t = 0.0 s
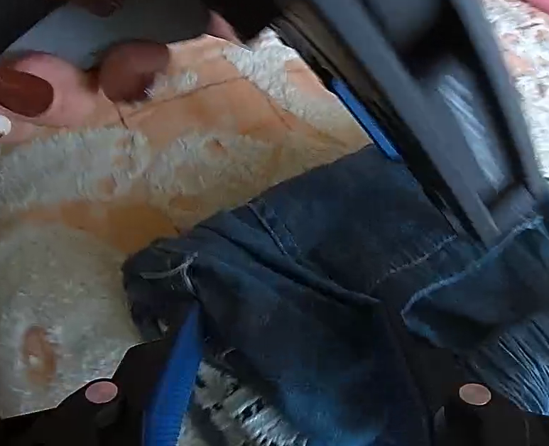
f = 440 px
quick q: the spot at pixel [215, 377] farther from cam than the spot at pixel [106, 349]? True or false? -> False.
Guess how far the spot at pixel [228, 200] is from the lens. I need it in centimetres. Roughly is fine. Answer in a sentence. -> Measured from the camera, the spot at pixel [228, 200] is 20 centimetres away.
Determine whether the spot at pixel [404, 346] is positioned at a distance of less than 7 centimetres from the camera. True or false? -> False.
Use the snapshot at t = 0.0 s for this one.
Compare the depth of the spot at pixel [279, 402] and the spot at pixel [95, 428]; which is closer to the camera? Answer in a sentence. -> Measured from the camera, the closer of the spot at pixel [279, 402] and the spot at pixel [95, 428] is the spot at pixel [95, 428].
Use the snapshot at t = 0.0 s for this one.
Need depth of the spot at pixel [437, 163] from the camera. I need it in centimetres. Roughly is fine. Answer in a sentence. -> The spot at pixel [437, 163] is at a depth of 7 centimetres.
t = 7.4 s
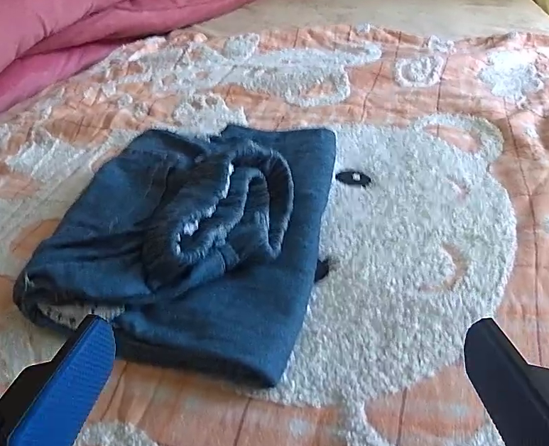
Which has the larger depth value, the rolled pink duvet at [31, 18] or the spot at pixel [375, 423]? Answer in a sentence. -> Between the rolled pink duvet at [31, 18] and the spot at pixel [375, 423], the more distant from the lens is the rolled pink duvet at [31, 18].
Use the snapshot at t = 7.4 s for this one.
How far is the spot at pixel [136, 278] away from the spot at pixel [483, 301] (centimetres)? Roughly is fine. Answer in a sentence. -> The direct distance between the spot at pixel [136, 278] and the spot at pixel [483, 301] works out to 21 centimetres.
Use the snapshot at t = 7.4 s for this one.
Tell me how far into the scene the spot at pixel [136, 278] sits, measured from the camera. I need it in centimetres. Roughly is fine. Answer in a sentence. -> The distance between the camera and the spot at pixel [136, 278] comes out to 24 centimetres.
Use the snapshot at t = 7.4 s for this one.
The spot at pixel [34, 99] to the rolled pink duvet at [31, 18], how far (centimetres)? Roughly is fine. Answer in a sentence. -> A string stretched from the spot at pixel [34, 99] to the rolled pink duvet at [31, 18] would measure 16 centimetres.
